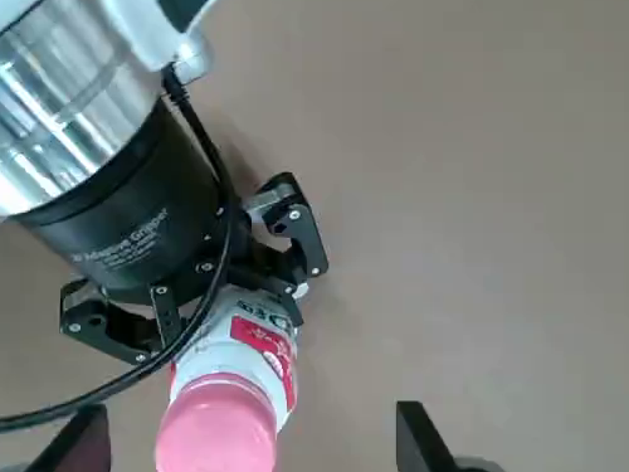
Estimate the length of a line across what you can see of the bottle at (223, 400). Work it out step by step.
True size: about 4.8 cm
Edges: (171, 389), (288, 414)
Apparent size = sqrt((288 - 171)^2 + (414 - 389)^2) = 120 px
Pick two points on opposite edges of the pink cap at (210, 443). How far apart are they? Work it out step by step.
True size: about 4.0 cm
Edges: (156, 443), (276, 443)
Apparent size = 276 - 156 = 120 px
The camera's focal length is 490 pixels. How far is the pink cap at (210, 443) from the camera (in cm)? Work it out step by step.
Distance from the camera = focal length * true size / apparent size = 490 * 4.0 / 120 = 16.3 cm
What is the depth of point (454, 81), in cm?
35.3
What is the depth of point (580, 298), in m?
0.365
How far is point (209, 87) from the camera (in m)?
0.348
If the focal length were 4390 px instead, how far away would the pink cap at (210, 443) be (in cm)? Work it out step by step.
Distance from the camera = focal length * true size / apparent size = 4390 * 4.0 / 120 = 146.3 cm
